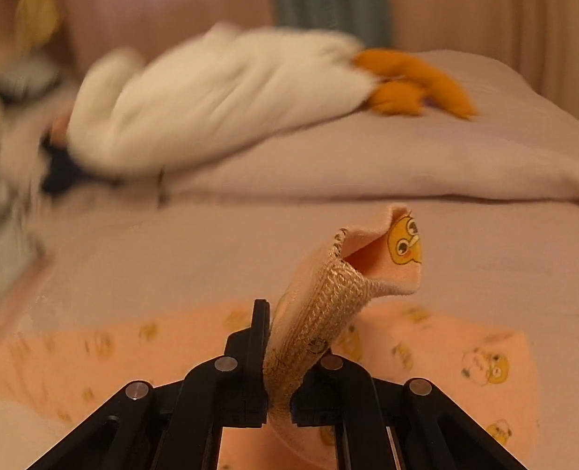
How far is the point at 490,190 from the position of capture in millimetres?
345

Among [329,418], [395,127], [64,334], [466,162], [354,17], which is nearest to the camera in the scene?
[329,418]

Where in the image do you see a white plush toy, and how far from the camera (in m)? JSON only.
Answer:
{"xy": [205, 100], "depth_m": 0.344}

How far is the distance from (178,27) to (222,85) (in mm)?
889

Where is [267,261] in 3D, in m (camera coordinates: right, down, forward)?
(-0.027, 0.032, 0.349)

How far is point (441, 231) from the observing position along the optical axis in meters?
0.34

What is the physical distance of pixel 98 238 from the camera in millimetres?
424

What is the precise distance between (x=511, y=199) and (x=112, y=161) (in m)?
0.64

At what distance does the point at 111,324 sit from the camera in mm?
297

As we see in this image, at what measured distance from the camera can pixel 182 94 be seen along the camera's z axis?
0.34 m

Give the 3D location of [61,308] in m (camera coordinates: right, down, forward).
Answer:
(-0.335, 0.110, 0.318)

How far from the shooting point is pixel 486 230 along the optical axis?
0.33 meters

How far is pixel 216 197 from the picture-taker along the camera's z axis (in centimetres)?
46.3

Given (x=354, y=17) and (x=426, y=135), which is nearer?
(x=426, y=135)

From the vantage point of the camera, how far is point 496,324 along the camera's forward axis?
0.24 metres

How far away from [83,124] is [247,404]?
1.575 feet

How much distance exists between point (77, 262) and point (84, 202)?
0.660 ft

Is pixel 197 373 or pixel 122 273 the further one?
pixel 122 273

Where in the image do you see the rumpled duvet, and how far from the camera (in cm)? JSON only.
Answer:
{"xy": [462, 166], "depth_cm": 34.8}
